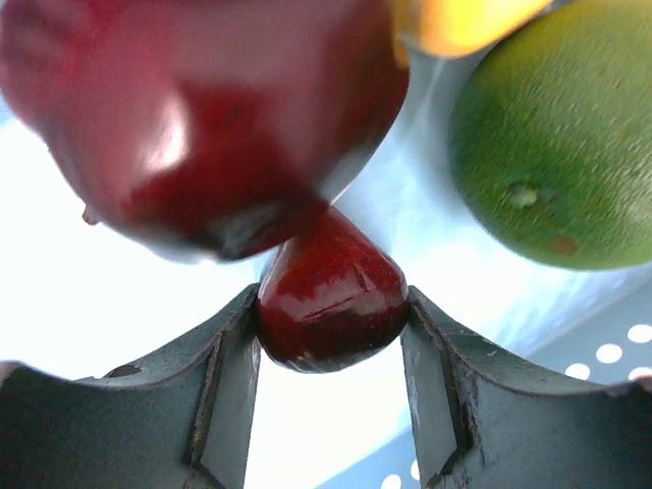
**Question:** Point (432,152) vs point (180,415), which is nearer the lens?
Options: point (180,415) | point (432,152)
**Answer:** point (180,415)

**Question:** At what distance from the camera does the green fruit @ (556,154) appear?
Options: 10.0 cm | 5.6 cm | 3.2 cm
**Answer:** 10.0 cm

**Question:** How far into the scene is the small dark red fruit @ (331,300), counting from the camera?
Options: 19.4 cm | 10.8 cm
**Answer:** 10.8 cm

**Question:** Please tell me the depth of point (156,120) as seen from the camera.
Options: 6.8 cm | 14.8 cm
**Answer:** 6.8 cm

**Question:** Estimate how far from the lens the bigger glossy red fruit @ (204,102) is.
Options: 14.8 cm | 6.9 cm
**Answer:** 6.9 cm

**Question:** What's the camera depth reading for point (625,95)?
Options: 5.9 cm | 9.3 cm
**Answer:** 9.3 cm

